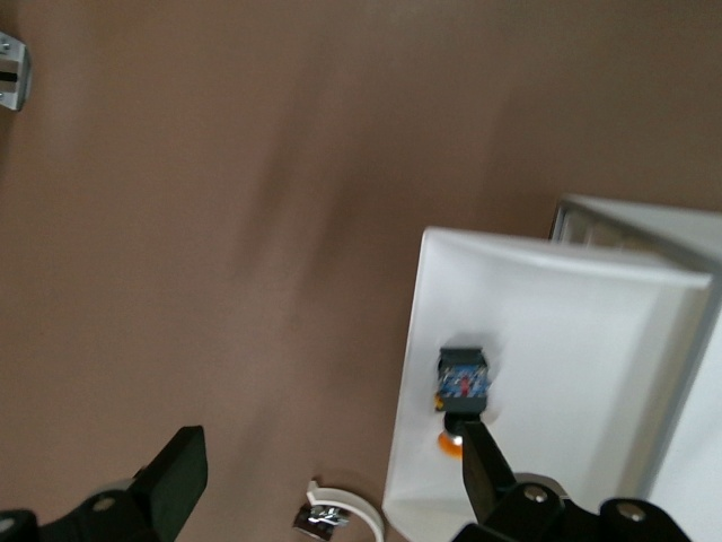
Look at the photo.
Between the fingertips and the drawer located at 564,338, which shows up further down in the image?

The fingertips

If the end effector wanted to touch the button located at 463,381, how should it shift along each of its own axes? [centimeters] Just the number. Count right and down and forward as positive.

(8.5, 3.6, 14.9)

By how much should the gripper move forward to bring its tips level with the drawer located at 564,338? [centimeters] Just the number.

15.1

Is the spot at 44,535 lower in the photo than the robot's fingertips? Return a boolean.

True

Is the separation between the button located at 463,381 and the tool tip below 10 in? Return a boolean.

True

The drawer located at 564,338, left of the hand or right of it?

right

